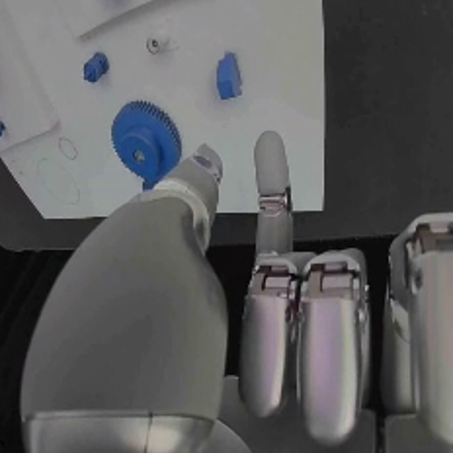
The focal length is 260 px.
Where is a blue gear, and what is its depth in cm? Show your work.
Location: (147, 135)
Opposite edges: (121, 161), (169, 118)
Size in the image = √((169 - 121)² + (161 - 118)²) = 64 px
Physical size ≈ 5.0 cm
Depth = focal length × physical size / size in the image = 260 × 5.0 / 64 = 20.3 cm
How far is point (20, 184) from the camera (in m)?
0.280
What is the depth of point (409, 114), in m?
0.155
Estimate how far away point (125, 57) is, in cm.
16.3
